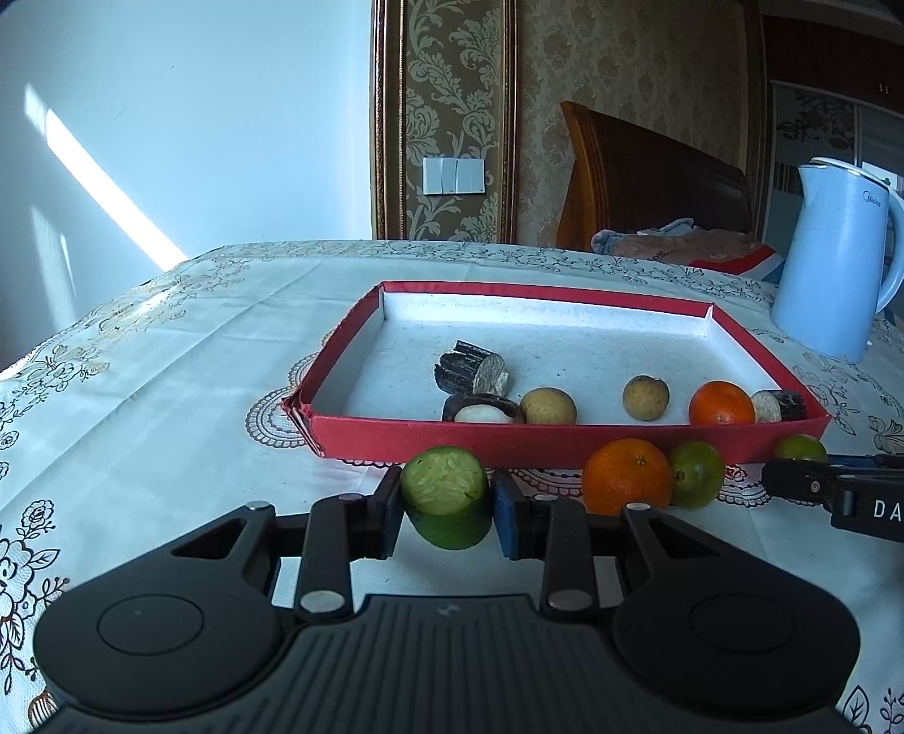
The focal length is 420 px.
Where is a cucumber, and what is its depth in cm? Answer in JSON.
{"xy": [447, 498], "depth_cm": 13.0}
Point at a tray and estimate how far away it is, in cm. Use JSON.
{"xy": [368, 401], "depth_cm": 25.8}
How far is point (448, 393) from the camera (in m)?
0.27
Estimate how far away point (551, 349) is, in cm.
32.4
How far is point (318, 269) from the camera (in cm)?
51.8
